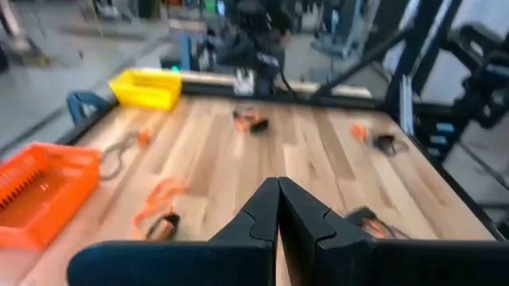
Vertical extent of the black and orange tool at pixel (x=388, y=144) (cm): 1.8
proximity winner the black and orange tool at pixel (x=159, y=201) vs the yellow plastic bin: black and orange tool
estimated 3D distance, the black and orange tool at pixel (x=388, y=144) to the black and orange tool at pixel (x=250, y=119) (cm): 32.6
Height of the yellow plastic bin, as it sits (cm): 5.3
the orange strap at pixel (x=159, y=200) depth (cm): 39.6
